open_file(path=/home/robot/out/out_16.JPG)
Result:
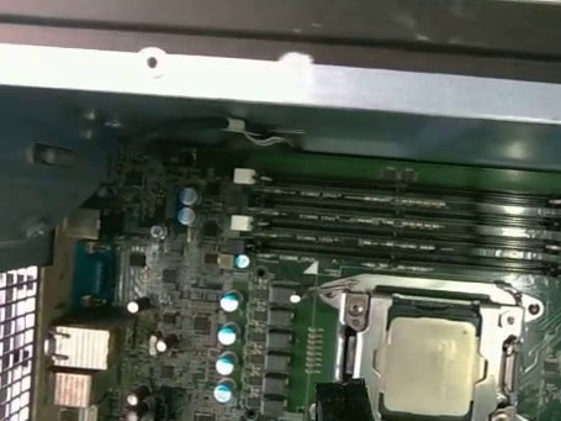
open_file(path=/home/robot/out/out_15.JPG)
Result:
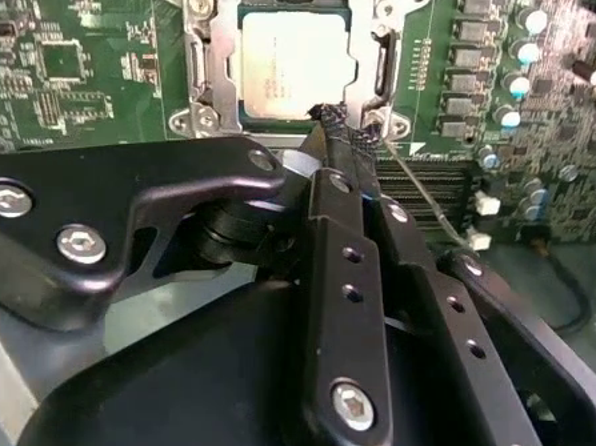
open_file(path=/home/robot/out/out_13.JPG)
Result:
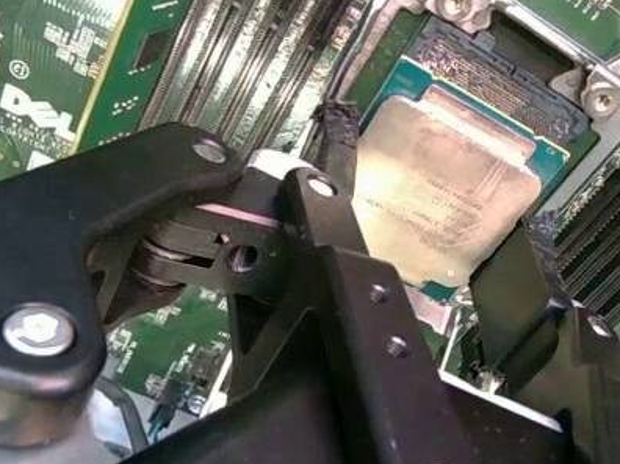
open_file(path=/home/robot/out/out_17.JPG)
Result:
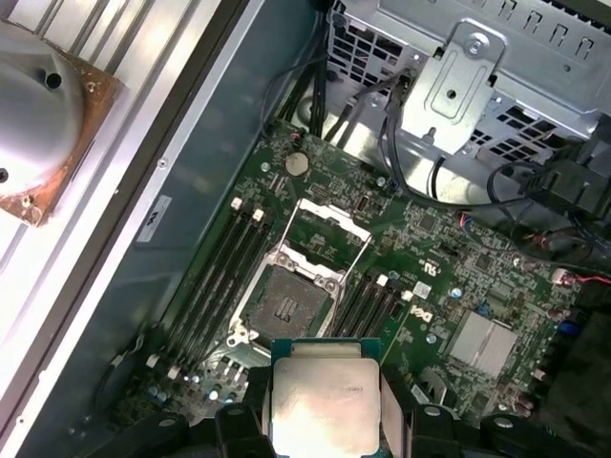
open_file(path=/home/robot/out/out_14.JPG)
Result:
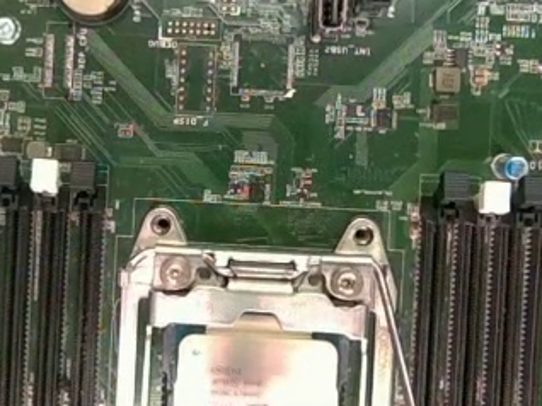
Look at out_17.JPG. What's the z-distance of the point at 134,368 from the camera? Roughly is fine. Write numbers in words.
thirty-two centimetres
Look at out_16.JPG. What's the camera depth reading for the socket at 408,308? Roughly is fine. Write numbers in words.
twenty-two centimetres
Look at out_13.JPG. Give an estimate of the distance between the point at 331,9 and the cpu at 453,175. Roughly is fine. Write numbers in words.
five centimetres
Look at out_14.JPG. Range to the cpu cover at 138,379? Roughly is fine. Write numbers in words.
nineteen centimetres
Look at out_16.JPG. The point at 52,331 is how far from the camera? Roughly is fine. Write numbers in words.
twenty-one centimetres
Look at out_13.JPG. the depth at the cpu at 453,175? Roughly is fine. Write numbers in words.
fourteen centimetres
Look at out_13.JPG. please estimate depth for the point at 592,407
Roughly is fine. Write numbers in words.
nine centimetres
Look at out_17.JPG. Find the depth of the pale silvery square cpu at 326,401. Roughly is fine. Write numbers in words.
fifteen centimetres
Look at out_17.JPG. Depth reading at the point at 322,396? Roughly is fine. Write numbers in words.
fifteen centimetres
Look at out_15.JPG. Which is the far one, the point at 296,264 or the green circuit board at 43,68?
the green circuit board at 43,68
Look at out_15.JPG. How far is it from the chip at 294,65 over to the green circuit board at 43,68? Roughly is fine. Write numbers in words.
ten centimetres
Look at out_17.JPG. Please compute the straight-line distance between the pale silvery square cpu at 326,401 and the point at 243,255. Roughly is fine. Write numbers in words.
nineteen centimetres
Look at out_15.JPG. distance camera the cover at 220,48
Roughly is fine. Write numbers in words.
twenty centimetres
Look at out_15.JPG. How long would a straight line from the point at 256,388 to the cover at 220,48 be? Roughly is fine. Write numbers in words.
sixteen centimetres
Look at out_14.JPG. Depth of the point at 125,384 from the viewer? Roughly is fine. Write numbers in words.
nineteen centimetres
